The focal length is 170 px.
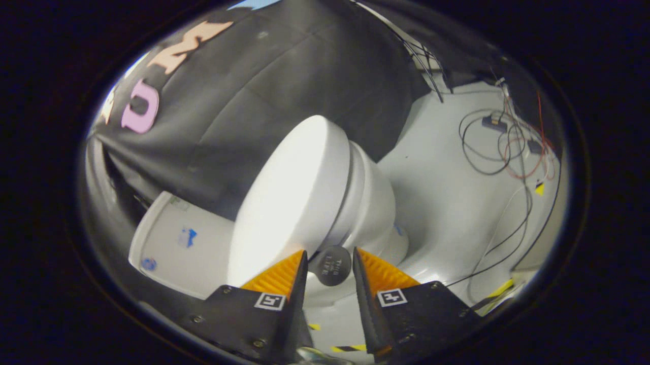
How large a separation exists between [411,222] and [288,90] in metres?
0.36

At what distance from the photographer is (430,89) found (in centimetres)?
39.5

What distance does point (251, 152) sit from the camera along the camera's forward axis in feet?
1.02

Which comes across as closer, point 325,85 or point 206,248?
point 325,85

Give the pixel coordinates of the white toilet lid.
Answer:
[292,202]

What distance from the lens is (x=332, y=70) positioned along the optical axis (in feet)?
0.77

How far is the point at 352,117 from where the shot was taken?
30.9cm

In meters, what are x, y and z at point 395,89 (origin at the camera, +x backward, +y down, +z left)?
(-0.295, -0.263, -0.152)

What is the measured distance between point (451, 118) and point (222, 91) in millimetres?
525

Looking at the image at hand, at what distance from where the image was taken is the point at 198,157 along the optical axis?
0.28 meters

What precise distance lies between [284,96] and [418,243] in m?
0.38

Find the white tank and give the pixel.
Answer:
(175, 244)

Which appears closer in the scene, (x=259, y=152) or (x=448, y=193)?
(x=448, y=193)

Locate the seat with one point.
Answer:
[356,187]

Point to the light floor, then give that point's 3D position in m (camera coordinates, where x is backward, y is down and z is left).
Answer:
[447,202], at (-0.237, 0.027, -0.205)

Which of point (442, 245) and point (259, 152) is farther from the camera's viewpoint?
point (259, 152)

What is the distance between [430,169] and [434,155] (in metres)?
0.04

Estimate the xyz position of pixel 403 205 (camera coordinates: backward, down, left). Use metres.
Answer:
(-0.307, 0.038, -0.148)

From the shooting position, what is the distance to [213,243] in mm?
454

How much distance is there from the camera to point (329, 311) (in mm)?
273

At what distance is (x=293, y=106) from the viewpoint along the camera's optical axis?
27.1 centimetres
